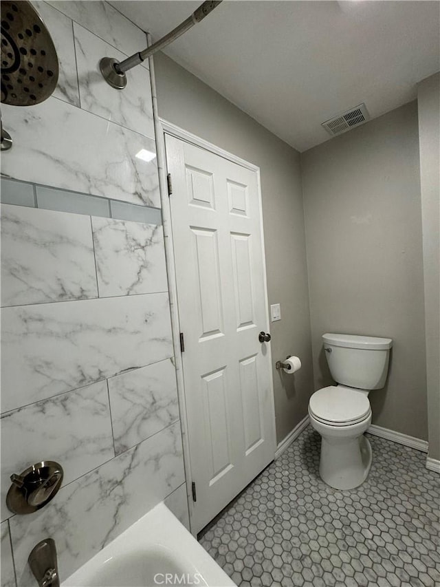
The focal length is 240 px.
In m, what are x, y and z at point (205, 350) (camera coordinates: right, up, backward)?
(-0.08, -0.30, -1.29)

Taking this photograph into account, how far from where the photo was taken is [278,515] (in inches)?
52.5

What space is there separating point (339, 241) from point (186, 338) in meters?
1.56

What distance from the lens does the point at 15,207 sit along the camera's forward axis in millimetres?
708

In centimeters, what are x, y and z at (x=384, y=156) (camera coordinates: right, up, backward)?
(120, 100, -176)

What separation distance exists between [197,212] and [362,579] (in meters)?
1.80

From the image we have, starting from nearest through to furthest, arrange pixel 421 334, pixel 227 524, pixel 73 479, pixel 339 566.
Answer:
1. pixel 73 479
2. pixel 339 566
3. pixel 227 524
4. pixel 421 334

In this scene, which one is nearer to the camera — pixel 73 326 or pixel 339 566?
pixel 73 326

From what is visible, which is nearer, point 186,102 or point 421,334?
point 186,102

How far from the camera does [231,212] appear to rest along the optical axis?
1456mm

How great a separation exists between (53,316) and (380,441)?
7.69 ft

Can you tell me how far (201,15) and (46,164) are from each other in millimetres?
604

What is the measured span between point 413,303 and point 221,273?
4.65ft

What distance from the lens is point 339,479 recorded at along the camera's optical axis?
1480mm

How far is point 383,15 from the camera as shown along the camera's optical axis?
106cm

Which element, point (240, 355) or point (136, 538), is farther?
point (240, 355)

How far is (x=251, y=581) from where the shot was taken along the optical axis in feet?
3.44

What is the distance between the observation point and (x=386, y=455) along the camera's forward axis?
171 cm

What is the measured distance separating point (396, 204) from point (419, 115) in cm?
52

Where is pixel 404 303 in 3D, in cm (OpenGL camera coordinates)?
(134, -7, -175)

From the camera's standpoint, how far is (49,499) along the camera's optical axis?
0.74 meters

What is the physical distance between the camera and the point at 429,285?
1.50 metres

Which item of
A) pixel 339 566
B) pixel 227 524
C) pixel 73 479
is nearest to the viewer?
pixel 73 479
